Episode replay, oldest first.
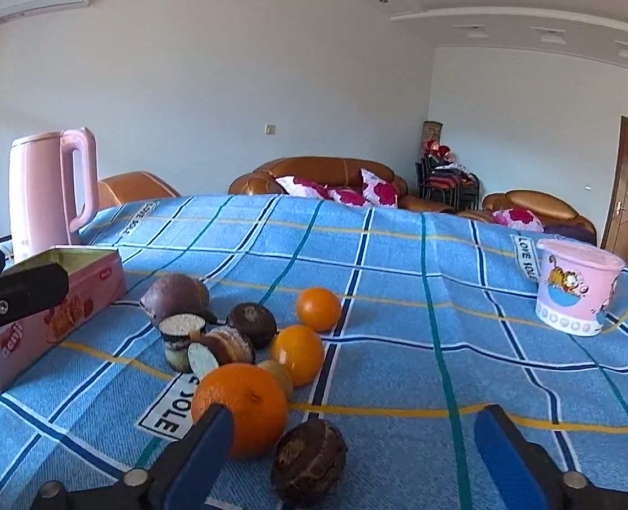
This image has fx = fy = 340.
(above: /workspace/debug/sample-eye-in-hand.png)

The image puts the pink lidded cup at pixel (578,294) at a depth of 254 millimetres.
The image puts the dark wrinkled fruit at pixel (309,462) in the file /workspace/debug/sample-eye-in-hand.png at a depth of 110 millimetres.
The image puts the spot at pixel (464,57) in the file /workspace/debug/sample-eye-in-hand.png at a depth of 3745 millimetres.
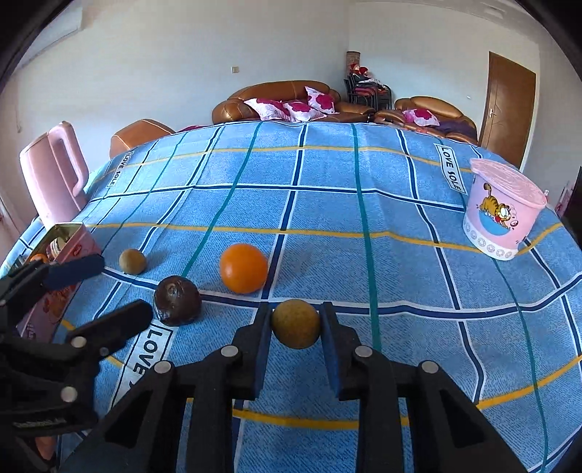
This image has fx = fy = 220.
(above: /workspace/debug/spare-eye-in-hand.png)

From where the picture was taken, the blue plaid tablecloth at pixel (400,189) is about 255 millimetres away.
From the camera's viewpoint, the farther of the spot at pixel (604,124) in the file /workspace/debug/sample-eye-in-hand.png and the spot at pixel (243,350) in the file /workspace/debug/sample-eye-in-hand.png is the spot at pixel (604,124) in the file /workspace/debug/sample-eye-in-hand.png.
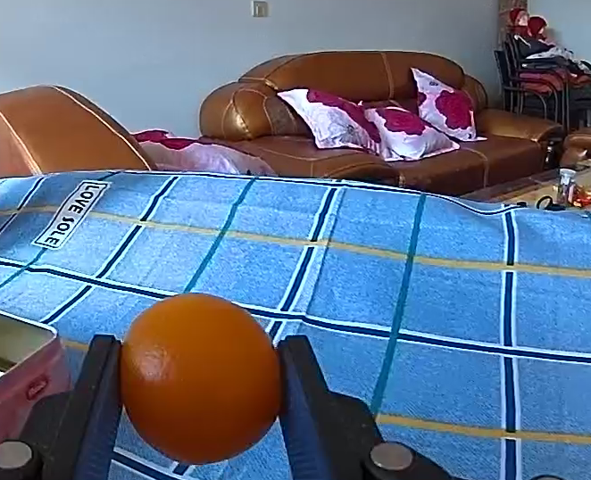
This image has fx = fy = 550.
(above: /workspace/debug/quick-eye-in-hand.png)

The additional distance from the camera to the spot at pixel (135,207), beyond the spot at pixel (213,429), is 383 millimetres.
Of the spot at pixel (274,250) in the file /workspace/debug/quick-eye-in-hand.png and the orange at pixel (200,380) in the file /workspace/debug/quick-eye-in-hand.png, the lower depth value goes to the orange at pixel (200,380) in the file /workspace/debug/quick-eye-in-hand.png.
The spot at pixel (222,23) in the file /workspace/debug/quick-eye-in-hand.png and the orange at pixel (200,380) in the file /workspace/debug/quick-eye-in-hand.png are 2777 millimetres apart.
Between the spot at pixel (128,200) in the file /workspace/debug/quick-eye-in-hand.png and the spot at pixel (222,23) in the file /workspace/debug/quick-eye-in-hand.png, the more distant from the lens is the spot at pixel (222,23) in the file /workspace/debug/quick-eye-in-hand.png.
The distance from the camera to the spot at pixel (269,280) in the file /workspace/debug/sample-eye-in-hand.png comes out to 358 millimetres.
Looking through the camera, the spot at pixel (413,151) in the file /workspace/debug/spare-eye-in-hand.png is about 273 millimetres away.
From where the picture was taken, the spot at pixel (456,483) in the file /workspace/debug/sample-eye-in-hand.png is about 118 millimetres away.
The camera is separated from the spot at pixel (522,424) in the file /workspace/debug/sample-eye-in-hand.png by 151 millimetres.
